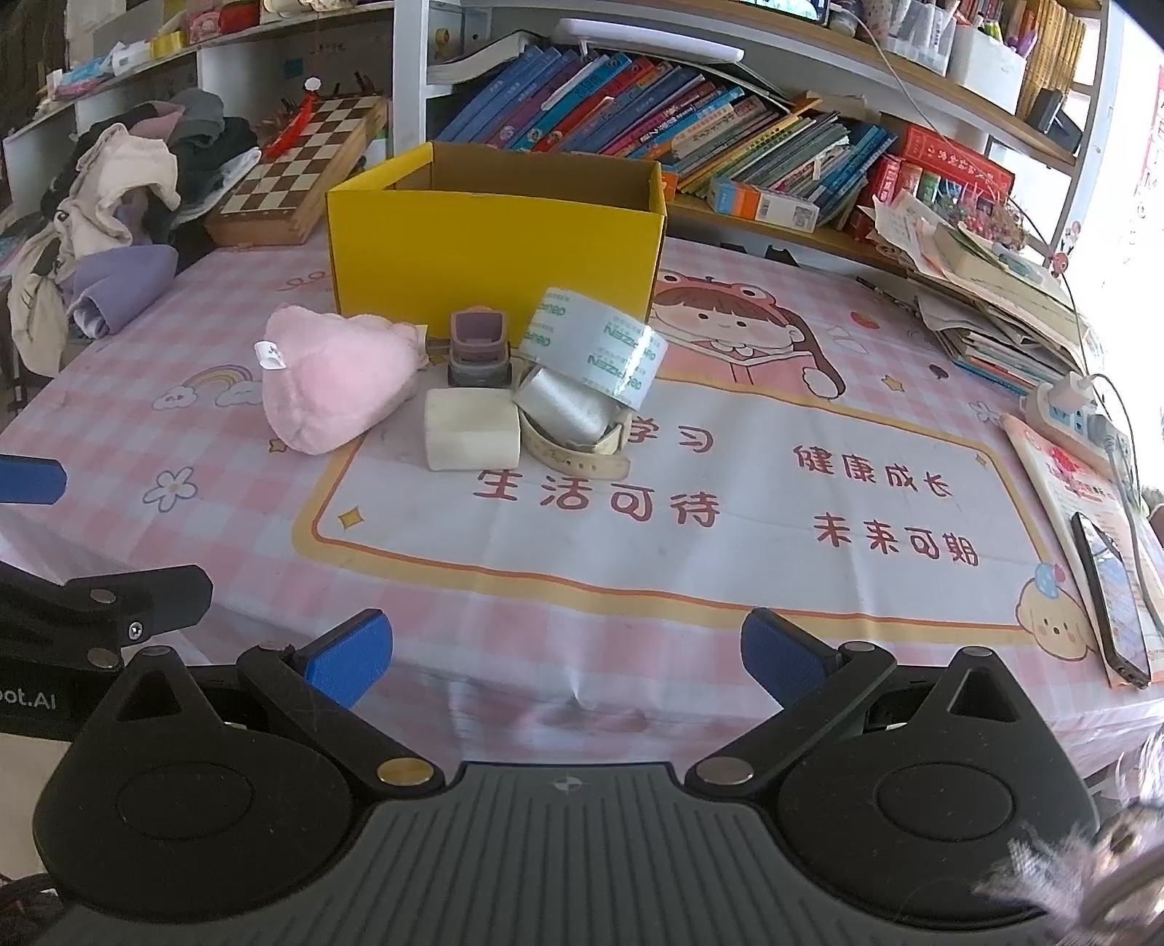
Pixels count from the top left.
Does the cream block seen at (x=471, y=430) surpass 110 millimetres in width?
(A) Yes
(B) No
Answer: B
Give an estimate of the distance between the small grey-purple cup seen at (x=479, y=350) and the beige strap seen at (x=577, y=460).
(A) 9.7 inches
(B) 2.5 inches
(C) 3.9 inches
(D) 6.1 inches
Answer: C
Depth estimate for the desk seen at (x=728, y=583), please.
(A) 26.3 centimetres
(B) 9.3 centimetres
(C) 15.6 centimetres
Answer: A
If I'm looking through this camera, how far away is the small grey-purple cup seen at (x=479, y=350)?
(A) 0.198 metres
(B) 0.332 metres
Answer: B
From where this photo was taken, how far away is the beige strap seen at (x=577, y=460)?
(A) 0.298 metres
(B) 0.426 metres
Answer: A
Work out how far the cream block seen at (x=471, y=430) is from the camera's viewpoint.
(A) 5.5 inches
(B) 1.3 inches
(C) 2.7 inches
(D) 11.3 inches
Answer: D
